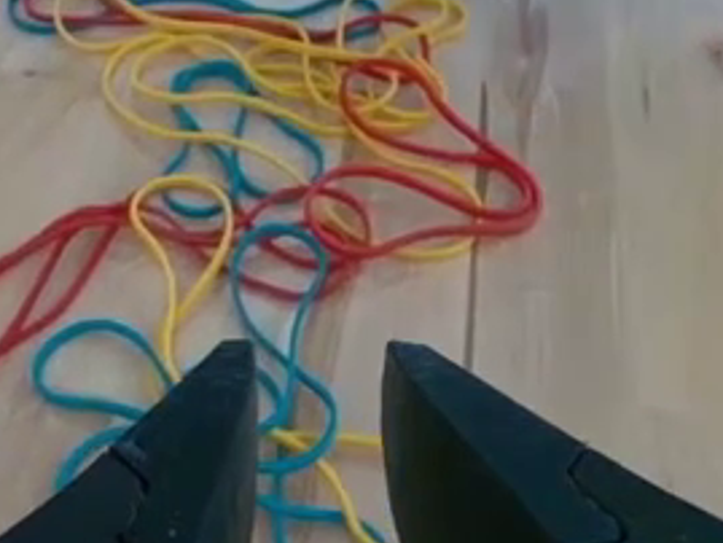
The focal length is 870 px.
The distance from the camera to point (240, 479) comes out to 3 in.
In this image, the depth of point (544, 504) is roughly 3 in.
Of point (30, 243) and point (189, 81), the camera is closer to point (30, 243).
The depth of point (52, 313) minus the depth of point (608, 493) comes out to 7 in.
The z-distance from the camera to point (509, 130) is 12 in.
Point (544, 504) lies at a distance from point (189, 81) of about 10 in.
